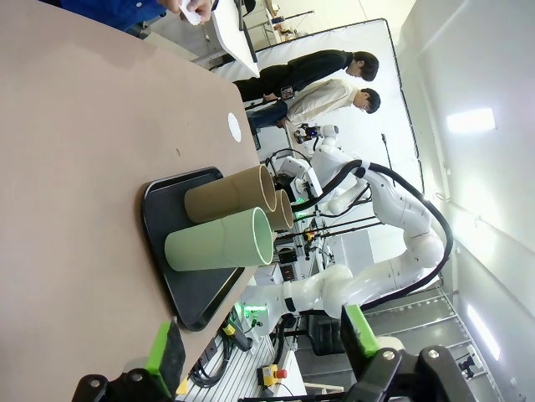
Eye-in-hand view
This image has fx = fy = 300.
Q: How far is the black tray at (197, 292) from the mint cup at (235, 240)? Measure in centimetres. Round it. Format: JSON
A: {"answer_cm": 18}
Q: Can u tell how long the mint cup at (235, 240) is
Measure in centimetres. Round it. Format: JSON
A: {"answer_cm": 17}
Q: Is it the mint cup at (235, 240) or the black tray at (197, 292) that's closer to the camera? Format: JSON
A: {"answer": "mint cup"}
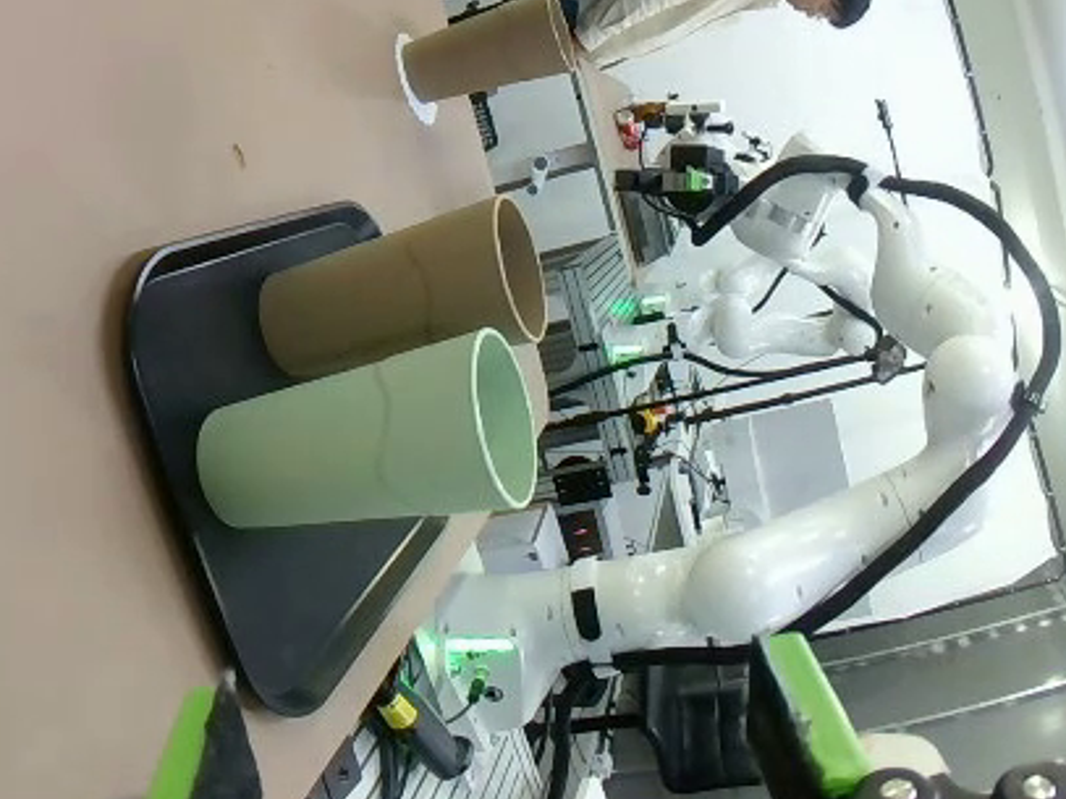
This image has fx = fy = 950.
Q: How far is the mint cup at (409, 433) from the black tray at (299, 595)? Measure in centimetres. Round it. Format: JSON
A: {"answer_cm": 18}
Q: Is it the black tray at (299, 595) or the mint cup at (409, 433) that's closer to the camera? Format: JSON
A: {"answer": "mint cup"}
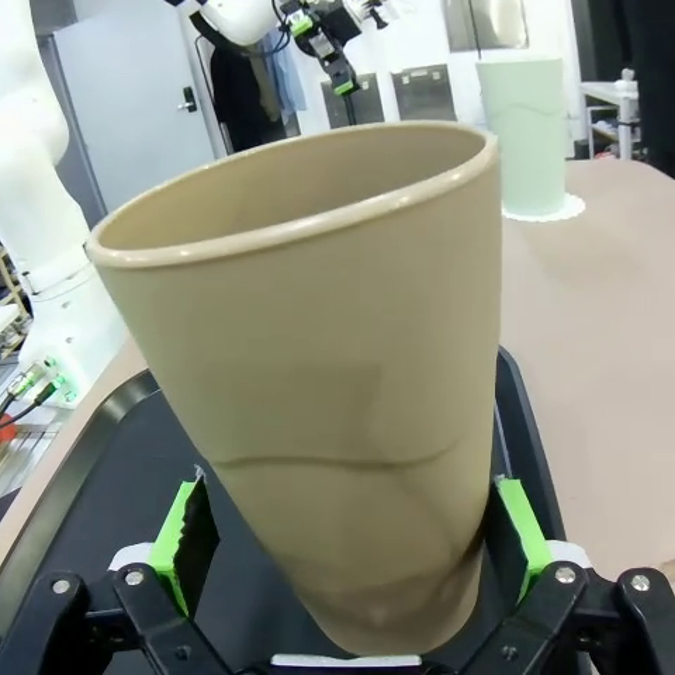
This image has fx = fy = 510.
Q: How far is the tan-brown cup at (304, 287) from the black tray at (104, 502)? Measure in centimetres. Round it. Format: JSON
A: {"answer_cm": 24}
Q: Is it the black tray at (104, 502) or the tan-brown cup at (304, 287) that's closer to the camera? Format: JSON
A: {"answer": "tan-brown cup"}
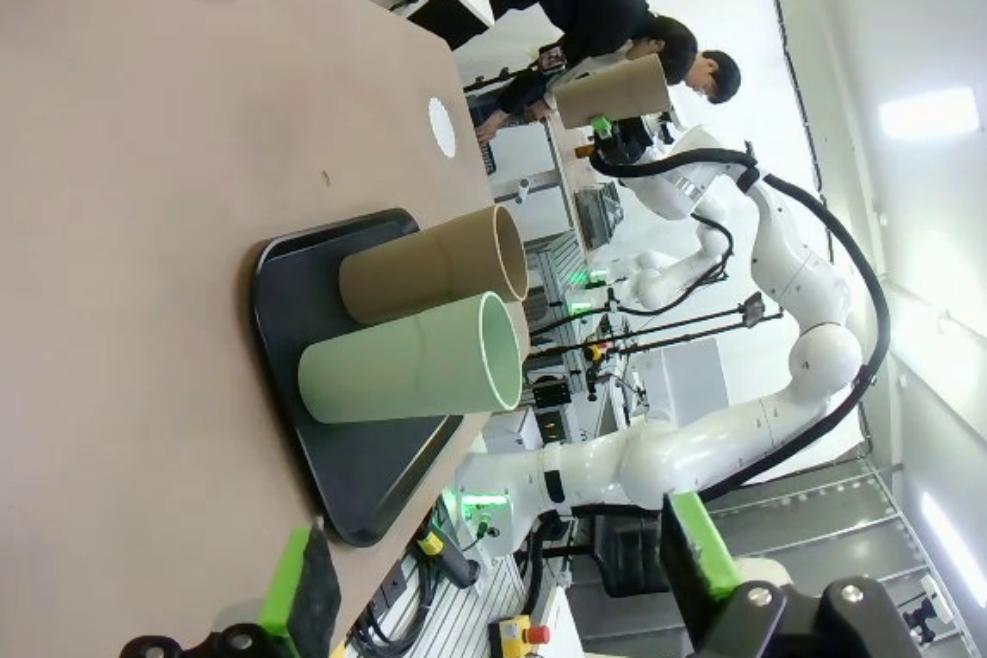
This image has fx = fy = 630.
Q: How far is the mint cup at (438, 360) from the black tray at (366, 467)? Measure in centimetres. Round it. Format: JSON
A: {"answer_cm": 18}
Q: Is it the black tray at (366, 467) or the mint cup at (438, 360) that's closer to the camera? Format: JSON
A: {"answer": "mint cup"}
